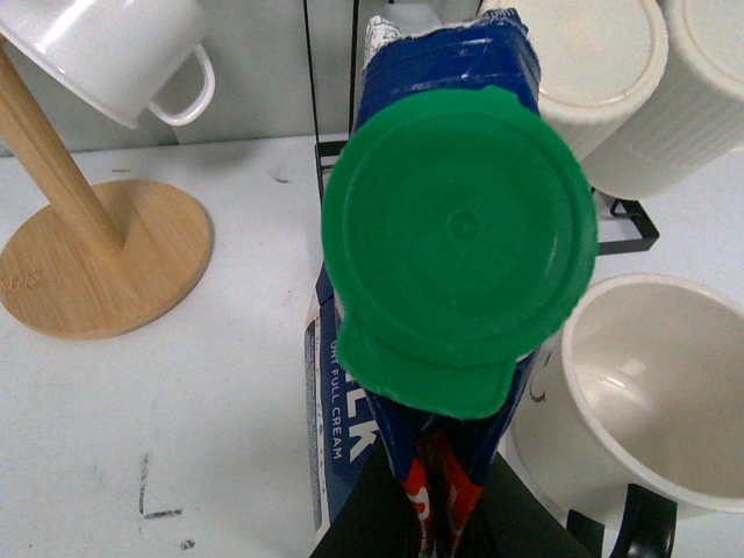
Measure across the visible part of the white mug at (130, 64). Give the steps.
Actual span: about 7.8 cm
Endpoints: (36, 64), (210, 64)
Span in the image = 210 - 36 = 174 px
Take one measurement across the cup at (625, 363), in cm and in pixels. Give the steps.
Actual span: about 8.2 cm
Endpoints: (625, 276), (625, 486)
Span in the image = 486 - 276 = 210 px
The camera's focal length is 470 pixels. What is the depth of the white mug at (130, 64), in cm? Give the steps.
Depth = focal length * actual span / span in the image = 470 * 7.8 / 174 = 21.1 cm
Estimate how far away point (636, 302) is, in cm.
20.1
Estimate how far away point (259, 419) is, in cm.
24.0
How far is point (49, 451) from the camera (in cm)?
22.6
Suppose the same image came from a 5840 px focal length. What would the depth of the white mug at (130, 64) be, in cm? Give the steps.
Depth = focal length * actual span / span in the image = 5840 * 7.8 / 174 = 261.8 cm
